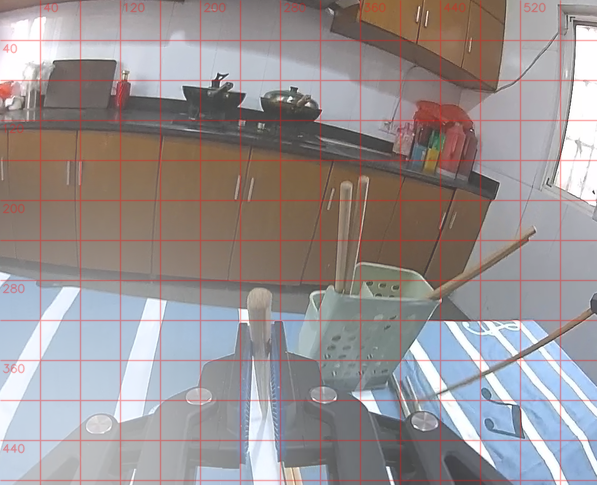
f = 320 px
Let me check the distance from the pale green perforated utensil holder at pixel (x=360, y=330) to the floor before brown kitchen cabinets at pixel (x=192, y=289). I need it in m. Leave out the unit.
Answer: 1.331
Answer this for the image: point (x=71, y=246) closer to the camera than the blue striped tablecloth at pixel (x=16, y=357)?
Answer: No.
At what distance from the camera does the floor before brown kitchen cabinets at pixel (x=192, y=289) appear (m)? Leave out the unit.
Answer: 1.502
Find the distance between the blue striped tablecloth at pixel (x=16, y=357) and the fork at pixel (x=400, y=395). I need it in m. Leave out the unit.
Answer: 0.457
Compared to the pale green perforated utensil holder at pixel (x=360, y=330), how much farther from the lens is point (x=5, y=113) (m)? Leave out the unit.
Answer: 0.758
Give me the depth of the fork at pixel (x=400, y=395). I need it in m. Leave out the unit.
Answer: 0.359
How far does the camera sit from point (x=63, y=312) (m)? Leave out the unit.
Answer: 0.326
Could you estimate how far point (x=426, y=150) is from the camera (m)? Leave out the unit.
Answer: 1.946
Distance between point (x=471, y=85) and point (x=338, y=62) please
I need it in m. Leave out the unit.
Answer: 0.986
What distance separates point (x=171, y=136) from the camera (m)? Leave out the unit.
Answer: 1.181
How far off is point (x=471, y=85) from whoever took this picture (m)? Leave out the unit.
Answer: 1.863
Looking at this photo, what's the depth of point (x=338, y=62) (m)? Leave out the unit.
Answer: 1.756
